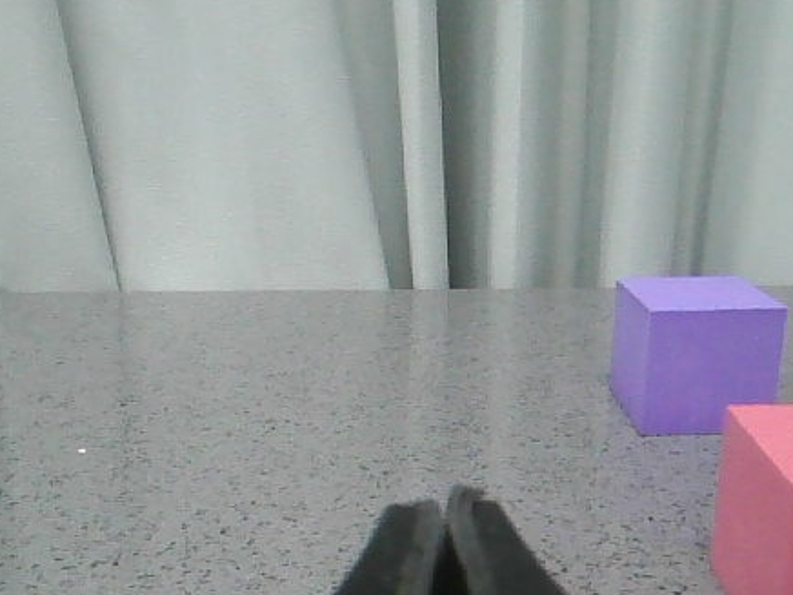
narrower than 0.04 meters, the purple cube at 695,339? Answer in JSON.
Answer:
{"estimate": false}
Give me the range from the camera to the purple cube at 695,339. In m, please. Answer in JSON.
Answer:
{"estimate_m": 0.393}
